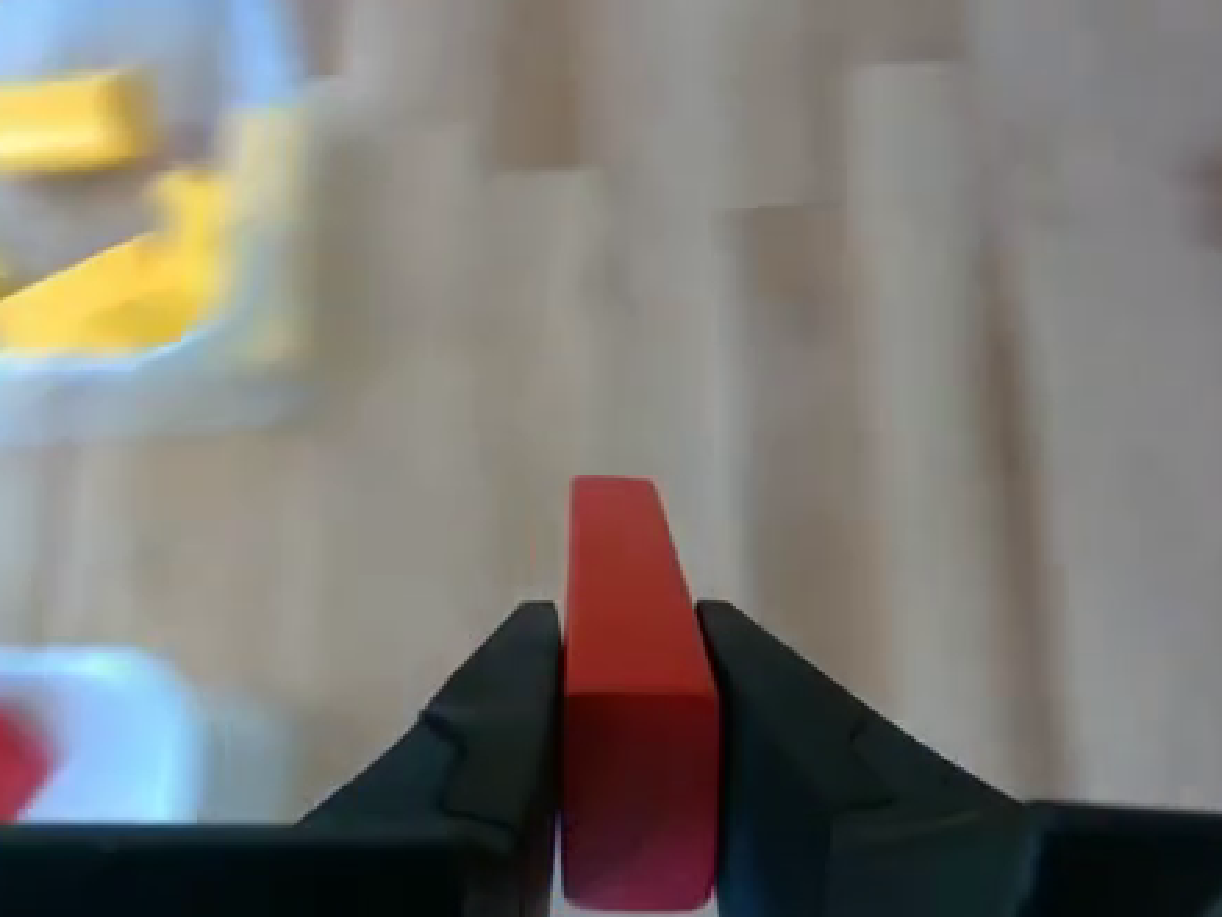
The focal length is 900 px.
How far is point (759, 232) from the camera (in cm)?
29.4
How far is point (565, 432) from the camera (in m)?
0.29
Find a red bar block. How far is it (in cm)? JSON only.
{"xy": [634, 682], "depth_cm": 8.4}
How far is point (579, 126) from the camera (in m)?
0.31
